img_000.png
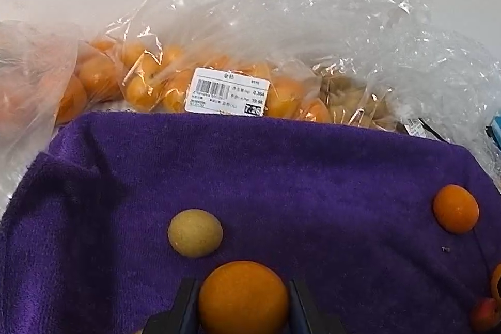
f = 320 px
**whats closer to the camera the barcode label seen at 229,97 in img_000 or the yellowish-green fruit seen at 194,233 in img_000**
The yellowish-green fruit

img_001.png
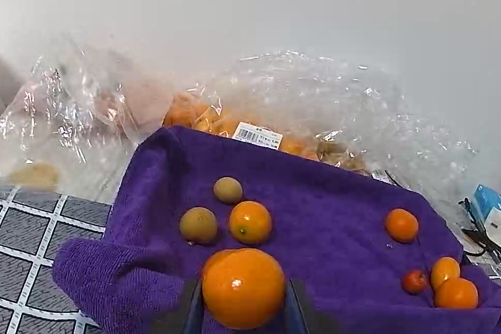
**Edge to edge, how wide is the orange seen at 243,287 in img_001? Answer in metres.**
Around 0.030 metres

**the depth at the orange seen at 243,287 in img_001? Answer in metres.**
Around 0.106 metres

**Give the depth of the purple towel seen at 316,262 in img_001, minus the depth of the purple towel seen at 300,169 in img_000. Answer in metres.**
0.050 metres

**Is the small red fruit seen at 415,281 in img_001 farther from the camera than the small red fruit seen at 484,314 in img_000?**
Yep

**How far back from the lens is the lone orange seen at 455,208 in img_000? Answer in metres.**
Around 0.200 metres

